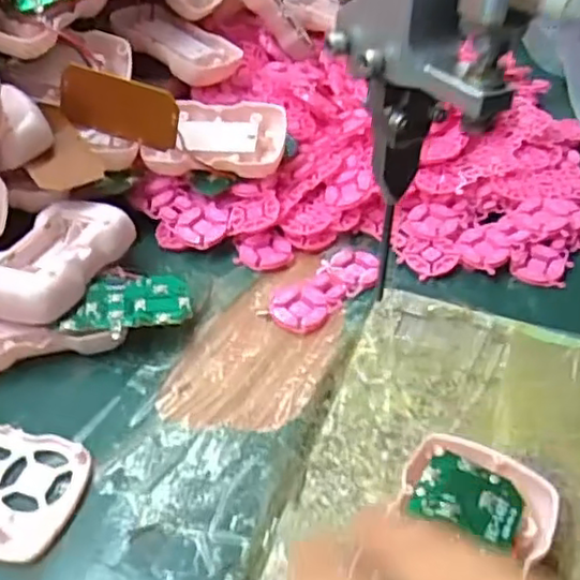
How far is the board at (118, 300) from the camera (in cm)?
36.2
